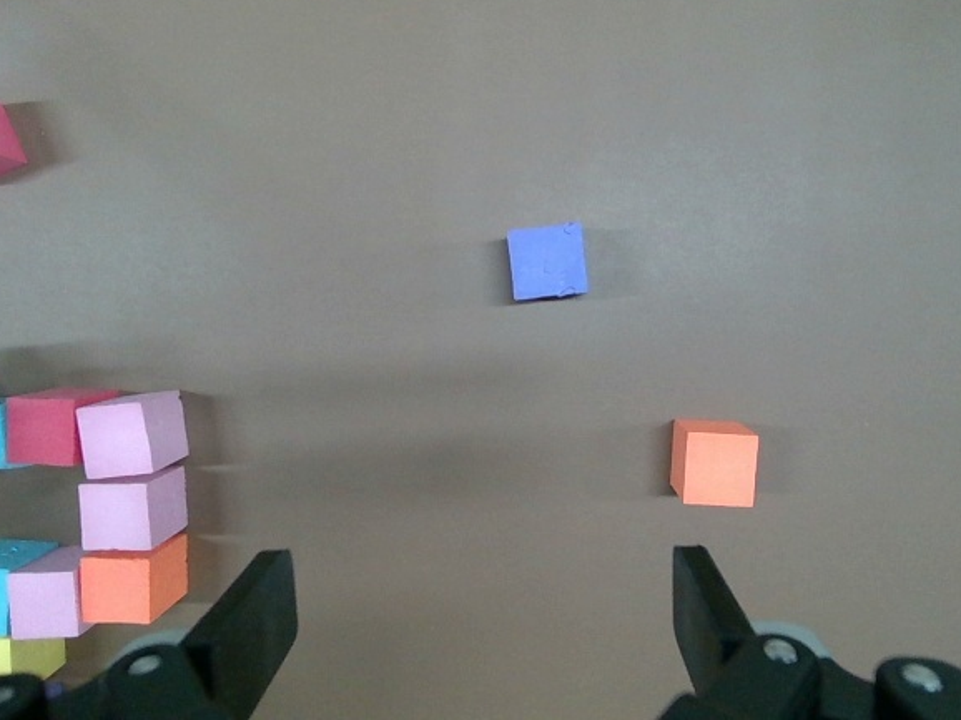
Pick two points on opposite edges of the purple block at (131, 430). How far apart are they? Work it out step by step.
Physical size ≈ 7.0 cm
Edge pixels: (127, 396), (138, 475)
Size in pixels = sqrt((138 - 127)^2 + (475 - 396)^2) = 80 px
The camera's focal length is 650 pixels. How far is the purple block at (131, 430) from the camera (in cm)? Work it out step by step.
Distance from the camera = focal length * physical size / size in pixels = 650 * 7.0 / 80 = 56.9 cm
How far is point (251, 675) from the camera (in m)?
0.127
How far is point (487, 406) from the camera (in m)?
0.600
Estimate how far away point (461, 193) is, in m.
0.591
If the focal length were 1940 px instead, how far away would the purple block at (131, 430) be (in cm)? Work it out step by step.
Distance from the camera = focal length * physical size / size in pixels = 1940 * 7.0 / 80 = 169.8 cm
